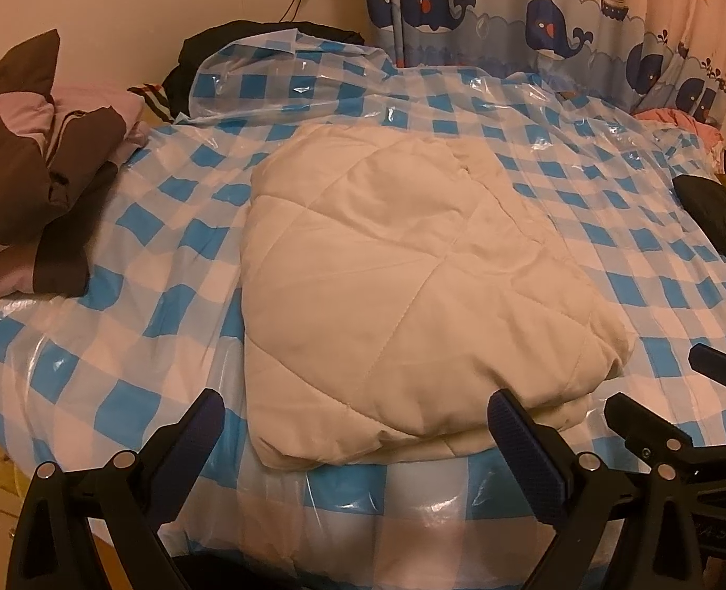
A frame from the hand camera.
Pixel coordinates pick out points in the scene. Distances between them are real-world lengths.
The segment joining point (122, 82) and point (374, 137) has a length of 72.7 centimeters.
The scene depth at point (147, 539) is 3.9 centimeters.
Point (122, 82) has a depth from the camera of 48.9 centimeters.
